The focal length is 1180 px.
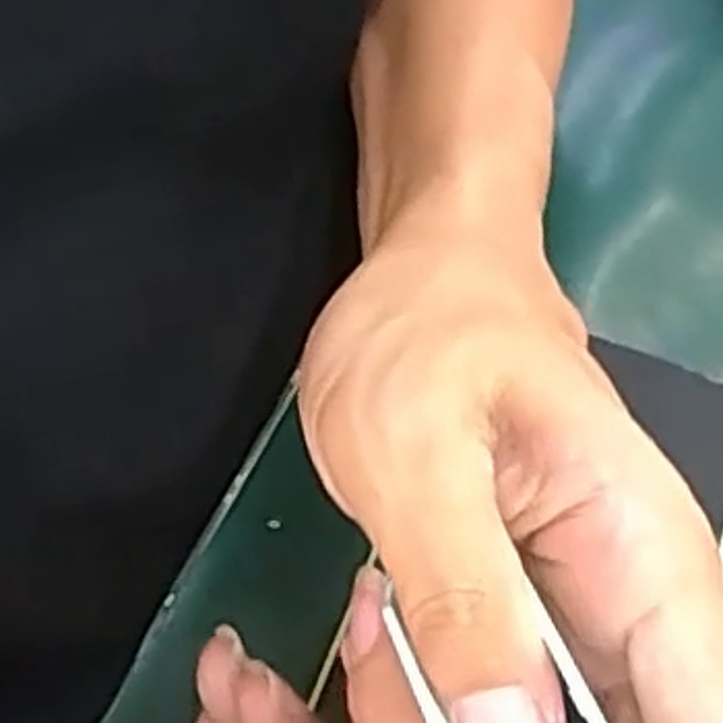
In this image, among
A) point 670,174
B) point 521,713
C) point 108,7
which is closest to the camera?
point 521,713

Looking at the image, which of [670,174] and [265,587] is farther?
[670,174]

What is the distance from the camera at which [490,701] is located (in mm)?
204

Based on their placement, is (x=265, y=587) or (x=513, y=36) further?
(x=265, y=587)

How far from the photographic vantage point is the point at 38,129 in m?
0.321

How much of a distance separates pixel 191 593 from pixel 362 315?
0.186 metres

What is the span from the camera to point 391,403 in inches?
8.20

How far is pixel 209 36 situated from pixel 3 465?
151 mm

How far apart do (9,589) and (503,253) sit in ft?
0.691

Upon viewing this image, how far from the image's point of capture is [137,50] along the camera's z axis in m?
0.317

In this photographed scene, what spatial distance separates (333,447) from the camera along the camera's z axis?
213mm

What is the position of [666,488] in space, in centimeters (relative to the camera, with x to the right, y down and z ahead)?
(5.4, 2.3, 21.0)

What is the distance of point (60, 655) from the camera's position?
0.383 m

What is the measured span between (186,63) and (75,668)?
7.68 inches

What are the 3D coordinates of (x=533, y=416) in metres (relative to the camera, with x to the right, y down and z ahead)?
(0.031, 0.010, 0.215)

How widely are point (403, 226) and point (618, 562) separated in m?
0.093

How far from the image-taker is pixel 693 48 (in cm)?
50.3

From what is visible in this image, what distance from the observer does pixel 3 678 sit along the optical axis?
37.0 cm

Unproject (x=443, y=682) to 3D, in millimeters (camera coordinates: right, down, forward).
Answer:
(14, 55, 204)

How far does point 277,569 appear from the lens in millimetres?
388

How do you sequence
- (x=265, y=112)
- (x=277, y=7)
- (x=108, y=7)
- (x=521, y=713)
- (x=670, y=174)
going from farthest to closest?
(x=670, y=174) → (x=265, y=112) → (x=277, y=7) → (x=108, y=7) → (x=521, y=713)

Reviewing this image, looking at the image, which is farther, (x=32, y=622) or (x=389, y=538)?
(x=32, y=622)

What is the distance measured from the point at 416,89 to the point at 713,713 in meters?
0.180
